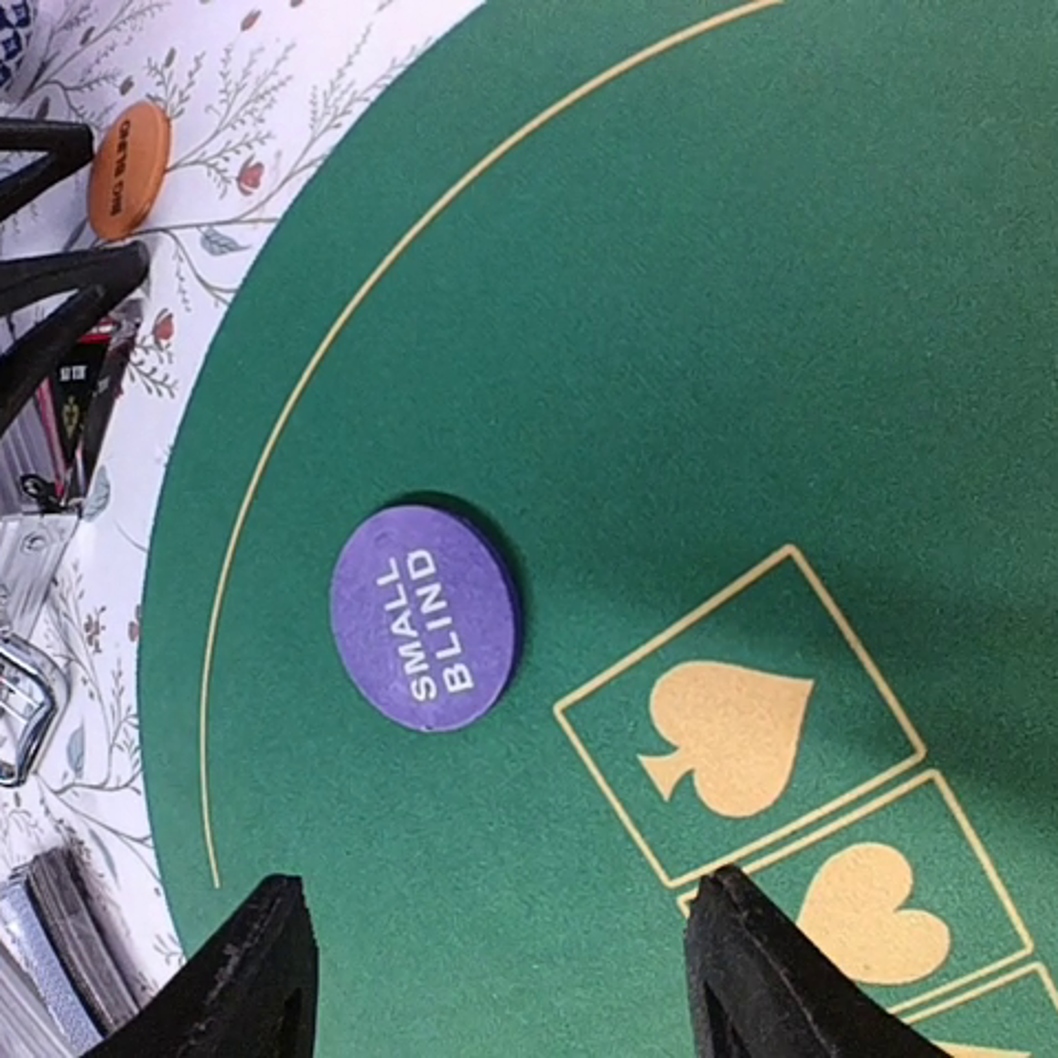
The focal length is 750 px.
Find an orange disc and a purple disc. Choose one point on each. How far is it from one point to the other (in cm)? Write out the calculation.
Orange disc: pixel (131, 159), depth ≈ 20.9 cm
Purple disc: pixel (426, 622), depth ≈ 15.0 cm
Gap across the image ≈ 17.5 cm
Depth gap = 20.9 − 15.0 = 5.9 cm
Total distance = √(gap across the image² + depth gap²) = √(17.5² + 5.9²) = 18.5 cm
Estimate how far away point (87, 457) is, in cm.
22.4
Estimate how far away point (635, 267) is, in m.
0.125
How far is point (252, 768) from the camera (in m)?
0.190
